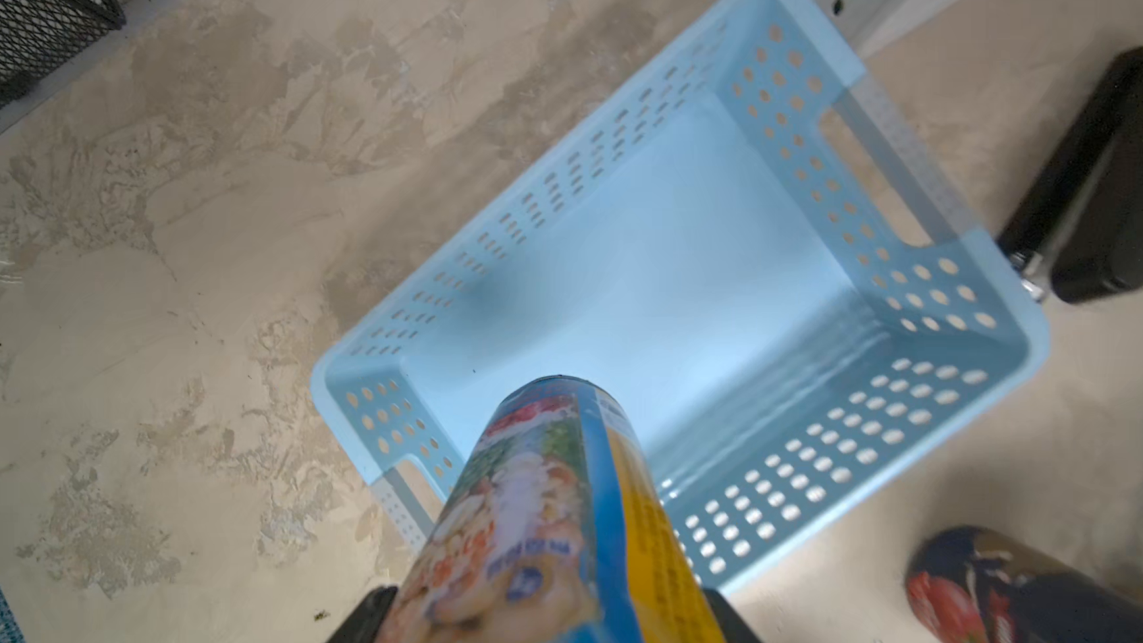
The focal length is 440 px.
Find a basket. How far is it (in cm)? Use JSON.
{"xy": [688, 265], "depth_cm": 28.6}
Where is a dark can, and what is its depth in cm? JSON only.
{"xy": [1004, 628], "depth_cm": 23.3}
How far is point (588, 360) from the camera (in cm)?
29.4
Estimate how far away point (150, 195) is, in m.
0.32
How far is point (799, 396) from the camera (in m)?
0.29
